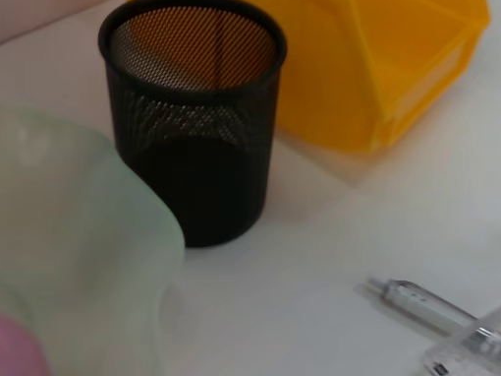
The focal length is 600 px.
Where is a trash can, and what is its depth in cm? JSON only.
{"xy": [194, 58], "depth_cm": 31.9}
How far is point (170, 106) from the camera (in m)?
0.248
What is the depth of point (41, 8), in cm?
42.4
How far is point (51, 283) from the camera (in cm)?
27.7
